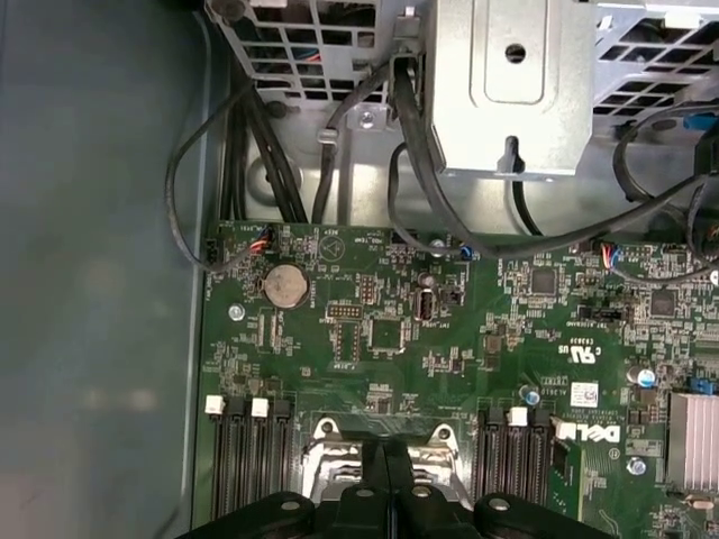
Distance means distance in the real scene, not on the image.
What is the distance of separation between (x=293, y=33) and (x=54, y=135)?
9.0 cm

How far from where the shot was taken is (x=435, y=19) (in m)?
0.14

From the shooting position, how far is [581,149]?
132 millimetres

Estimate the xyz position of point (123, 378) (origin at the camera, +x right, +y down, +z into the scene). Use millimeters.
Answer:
(-79, 36, 150)

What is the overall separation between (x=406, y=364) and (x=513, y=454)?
0.07 m

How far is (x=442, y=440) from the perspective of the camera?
0.21 m

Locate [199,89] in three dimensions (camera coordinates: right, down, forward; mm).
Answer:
(-71, -83, 199)

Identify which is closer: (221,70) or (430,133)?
(430,133)

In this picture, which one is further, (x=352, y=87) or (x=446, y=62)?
(x=352, y=87)

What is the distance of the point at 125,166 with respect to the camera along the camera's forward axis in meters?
0.14

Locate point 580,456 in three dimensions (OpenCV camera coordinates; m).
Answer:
(0.091, 0.074, 0.180)

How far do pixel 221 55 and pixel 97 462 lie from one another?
0.593 feet

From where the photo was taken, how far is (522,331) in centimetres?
21.3

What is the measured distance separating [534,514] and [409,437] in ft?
0.38

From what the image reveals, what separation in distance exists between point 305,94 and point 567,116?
12.8 cm

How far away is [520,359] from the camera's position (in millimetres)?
213

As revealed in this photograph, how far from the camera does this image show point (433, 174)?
0.482 ft

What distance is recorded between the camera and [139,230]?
0.16 metres

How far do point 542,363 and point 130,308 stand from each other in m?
0.18

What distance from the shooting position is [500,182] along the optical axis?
227 mm
